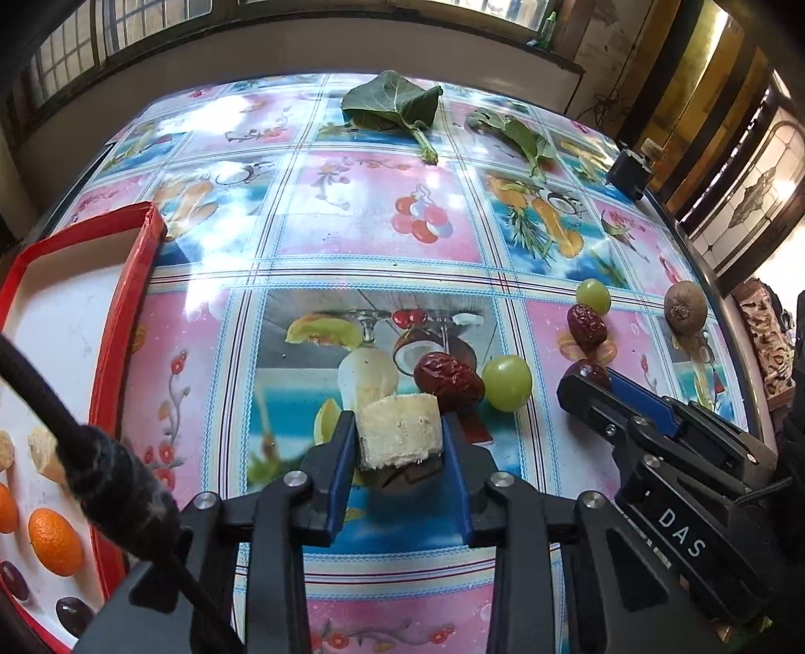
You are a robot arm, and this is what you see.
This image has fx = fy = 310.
- Suppose the robot spins its wrist half a turn around the camera's viewing axis. Would the pale cut banana chunk at (398, 427) then appear right or left of the brown fruit at (585, 325)?
- right
- To slide the brown fruit at (585, 325) toward the pale cut banana chunk at (398, 427), which way do I push it, left or right, from the camera's view?
- left
- Which would a tape measure from the camera show a bigger reading for, the pale cut banana chunk at (398, 427) or the brown fruit at (585, 325)?
- the brown fruit
